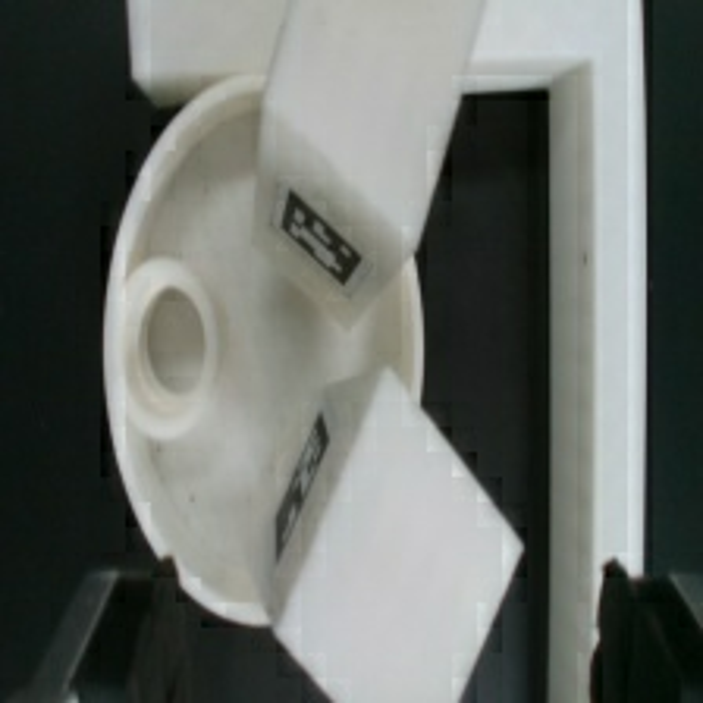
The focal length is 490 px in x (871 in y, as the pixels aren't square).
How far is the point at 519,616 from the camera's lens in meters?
0.211

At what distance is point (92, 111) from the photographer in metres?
0.178

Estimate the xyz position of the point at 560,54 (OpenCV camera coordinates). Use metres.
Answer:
(0.070, -0.057, 0.172)

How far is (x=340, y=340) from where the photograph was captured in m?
0.191

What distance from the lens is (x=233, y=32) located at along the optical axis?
0.156 metres

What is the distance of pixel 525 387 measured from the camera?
207mm

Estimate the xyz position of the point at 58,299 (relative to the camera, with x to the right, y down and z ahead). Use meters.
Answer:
(-0.107, -0.009, 0.179)

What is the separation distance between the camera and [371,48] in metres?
0.101

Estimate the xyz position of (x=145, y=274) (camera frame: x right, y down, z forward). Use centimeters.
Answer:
(-6.8, -1.3, 15.9)

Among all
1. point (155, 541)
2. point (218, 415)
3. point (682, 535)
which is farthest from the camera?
point (682, 535)

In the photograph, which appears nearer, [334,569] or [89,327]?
[334,569]

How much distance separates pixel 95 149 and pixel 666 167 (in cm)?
22.8

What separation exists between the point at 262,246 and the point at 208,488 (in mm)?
60

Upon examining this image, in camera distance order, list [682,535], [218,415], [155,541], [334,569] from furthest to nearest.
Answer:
[682,535] → [218,415] → [155,541] → [334,569]

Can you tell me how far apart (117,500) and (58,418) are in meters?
0.027

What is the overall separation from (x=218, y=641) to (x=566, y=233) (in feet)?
0.530

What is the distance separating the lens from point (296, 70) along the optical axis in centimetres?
9.9

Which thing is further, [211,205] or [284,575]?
[211,205]

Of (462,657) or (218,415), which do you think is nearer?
(462,657)

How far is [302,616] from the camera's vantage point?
95 millimetres

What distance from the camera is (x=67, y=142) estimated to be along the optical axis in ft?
0.580

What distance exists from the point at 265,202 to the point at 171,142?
44 millimetres

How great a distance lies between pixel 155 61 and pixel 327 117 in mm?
81
